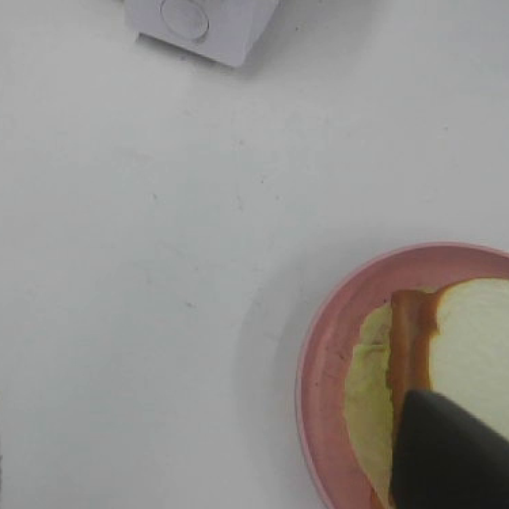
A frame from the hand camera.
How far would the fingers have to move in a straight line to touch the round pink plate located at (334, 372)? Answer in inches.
11.8 inches

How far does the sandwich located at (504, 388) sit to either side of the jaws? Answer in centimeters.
Right by 16.8 centimeters

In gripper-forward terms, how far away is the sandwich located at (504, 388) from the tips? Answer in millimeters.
212 millimeters

